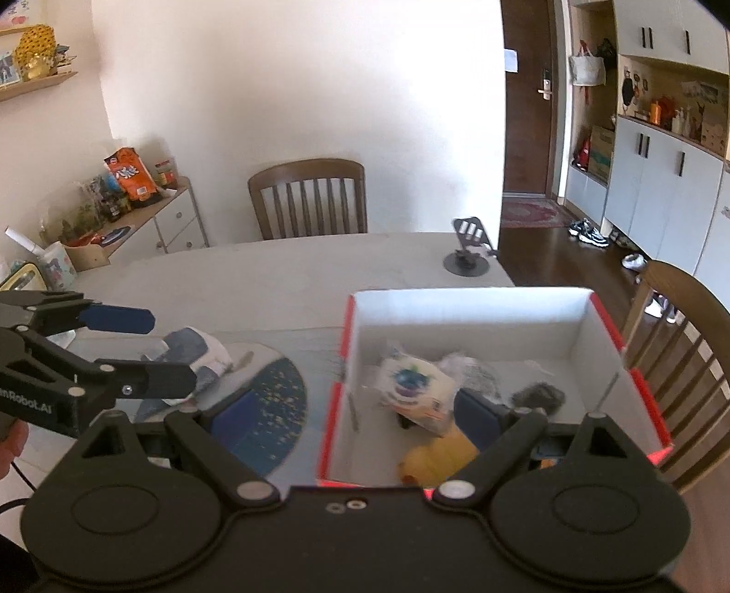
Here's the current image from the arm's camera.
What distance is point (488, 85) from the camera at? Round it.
1.04 meters.

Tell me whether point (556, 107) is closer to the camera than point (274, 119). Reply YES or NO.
NO.

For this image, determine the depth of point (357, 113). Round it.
1.13 meters.

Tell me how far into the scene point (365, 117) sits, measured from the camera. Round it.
1.14 meters.

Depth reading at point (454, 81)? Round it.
1.04 meters.

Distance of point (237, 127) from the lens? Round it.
1.15 meters.

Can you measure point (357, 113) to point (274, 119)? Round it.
0.31 meters.

